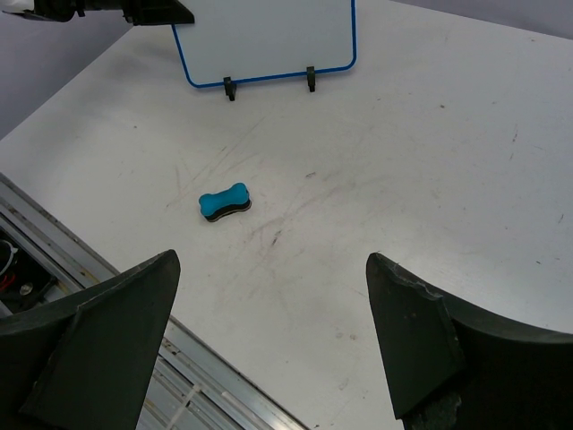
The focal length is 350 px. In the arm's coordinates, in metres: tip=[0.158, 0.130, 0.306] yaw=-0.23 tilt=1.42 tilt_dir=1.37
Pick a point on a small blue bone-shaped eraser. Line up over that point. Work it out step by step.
Small blue bone-shaped eraser: pixel (231, 201)
Spot straight below the gripper: (327, 362)
Offset right in the picture ≈ -0.123 m
Offset up in the picture ≈ 0.216 m
Picture right, in the arm's axes = (cos(yaw), sin(yaw)) = (cos(-0.23), sin(-0.23)) = (0.974, -0.228)
Picture up, in the arm's axes = (-sin(yaw), cos(yaw)) = (0.228, 0.974)
Move = offset right × picture right + offset up × picture up = -0.123 × (0.974, -0.228) + 0.216 × (0.228, 0.974) = (-0.071, 0.238) m
Goal = tip + move = (0.158, 0.130) + (-0.071, 0.238) = (0.087, 0.368) m
Distance to move = √((-0.071)² + 0.238²) = 0.248 m
Lined up to begin with (within 0.02 m)? 0.248 ≥ 0.02, so no
